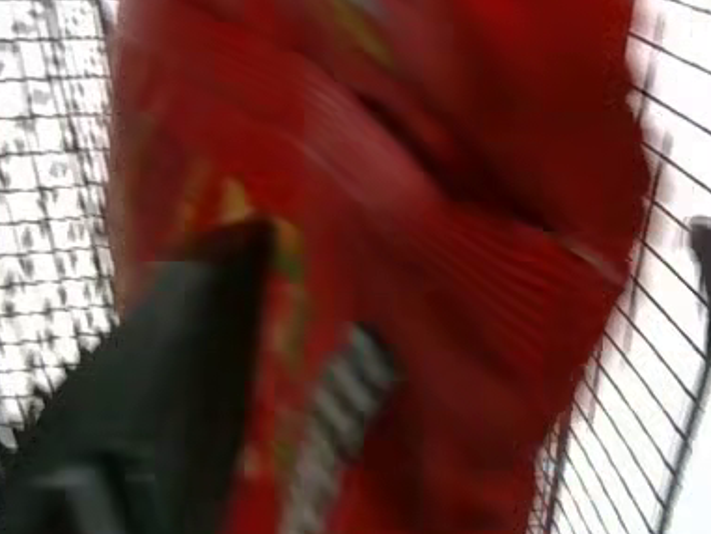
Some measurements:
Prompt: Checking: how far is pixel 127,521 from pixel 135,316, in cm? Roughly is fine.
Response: 2 cm.

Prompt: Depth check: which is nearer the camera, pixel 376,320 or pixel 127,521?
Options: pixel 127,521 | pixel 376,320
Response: pixel 127,521

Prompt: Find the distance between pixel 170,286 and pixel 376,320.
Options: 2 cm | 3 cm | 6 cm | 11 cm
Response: 3 cm

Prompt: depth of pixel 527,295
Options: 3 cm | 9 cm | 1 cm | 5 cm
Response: 9 cm

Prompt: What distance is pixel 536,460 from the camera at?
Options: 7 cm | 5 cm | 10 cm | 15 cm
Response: 10 cm

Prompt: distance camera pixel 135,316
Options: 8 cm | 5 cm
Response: 8 cm

